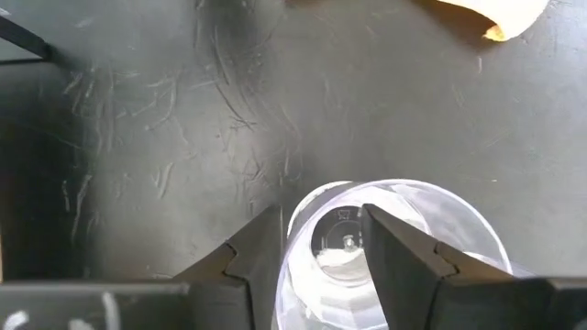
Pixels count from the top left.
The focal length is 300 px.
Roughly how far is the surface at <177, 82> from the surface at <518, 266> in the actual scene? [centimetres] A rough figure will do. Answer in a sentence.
In the real scene, the surface at <177, 82> and the surface at <518, 266> are separated by 22 centimeters, point to point.
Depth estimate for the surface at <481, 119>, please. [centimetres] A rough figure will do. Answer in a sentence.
In camera coordinates, the surface at <481, 119> has a depth of 17 centimeters.
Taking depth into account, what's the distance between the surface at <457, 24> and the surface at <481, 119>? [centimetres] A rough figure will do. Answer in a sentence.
The Euclidean distance from the surface at <457, 24> to the surface at <481, 119> measures 6 centimeters.
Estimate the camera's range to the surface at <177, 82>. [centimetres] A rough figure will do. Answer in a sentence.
Seen from the camera, the surface at <177, 82> lies at a depth of 17 centimeters.
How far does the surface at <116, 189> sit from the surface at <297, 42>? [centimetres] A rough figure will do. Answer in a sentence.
Going straight from the surface at <297, 42> to the surface at <116, 189> covers 13 centimeters.
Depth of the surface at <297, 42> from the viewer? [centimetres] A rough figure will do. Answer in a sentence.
The camera sees the surface at <297, 42> at a depth of 17 centimeters.
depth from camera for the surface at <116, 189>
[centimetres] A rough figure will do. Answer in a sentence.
The distance from the camera to the surface at <116, 189> is 17 centimeters.
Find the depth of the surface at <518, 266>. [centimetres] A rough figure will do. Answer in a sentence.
The estimated depth of the surface at <518, 266> from the camera is 17 centimeters.
